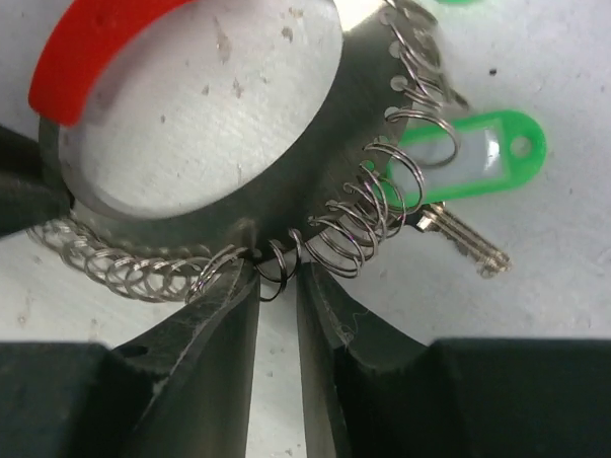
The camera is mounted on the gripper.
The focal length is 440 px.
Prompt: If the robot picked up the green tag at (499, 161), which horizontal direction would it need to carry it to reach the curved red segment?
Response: left

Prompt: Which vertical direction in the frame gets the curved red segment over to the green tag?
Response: down

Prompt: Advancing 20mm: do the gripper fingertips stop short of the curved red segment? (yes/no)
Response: Yes

